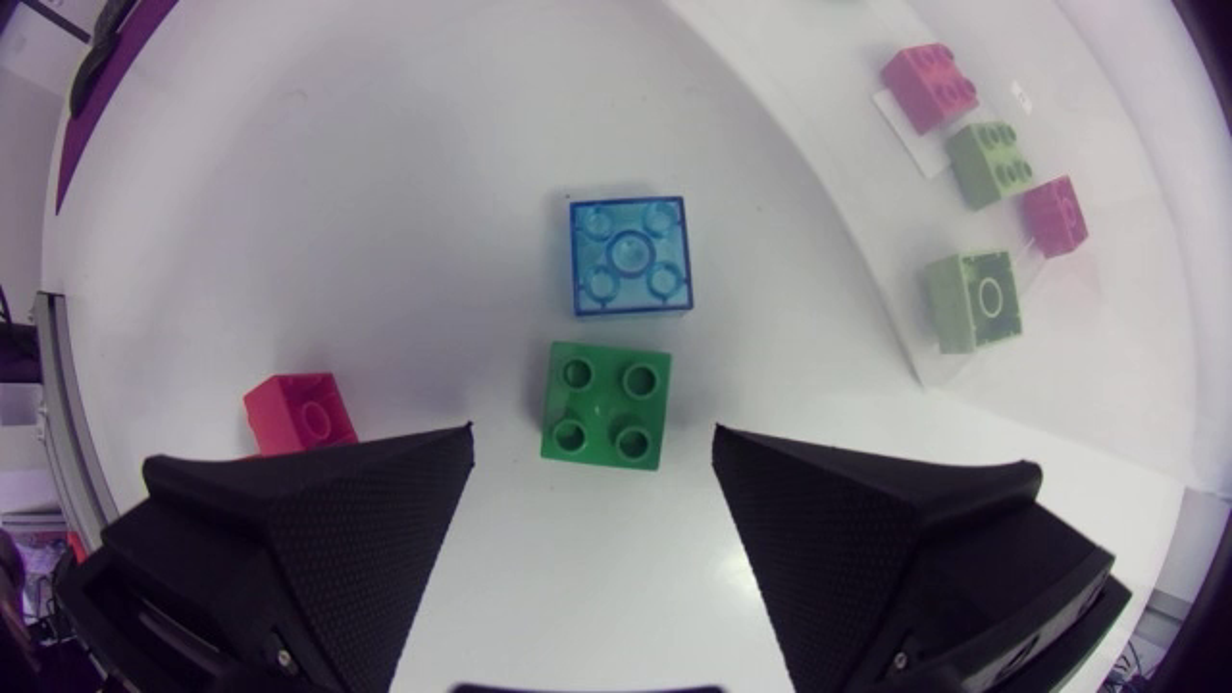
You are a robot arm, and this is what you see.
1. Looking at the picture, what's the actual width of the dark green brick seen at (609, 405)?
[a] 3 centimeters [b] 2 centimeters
a
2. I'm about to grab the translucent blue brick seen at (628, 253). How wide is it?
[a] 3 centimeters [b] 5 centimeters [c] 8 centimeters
a
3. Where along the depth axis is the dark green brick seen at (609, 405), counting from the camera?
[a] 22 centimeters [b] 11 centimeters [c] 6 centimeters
b
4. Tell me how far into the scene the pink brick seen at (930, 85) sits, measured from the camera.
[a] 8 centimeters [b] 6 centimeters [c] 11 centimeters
c
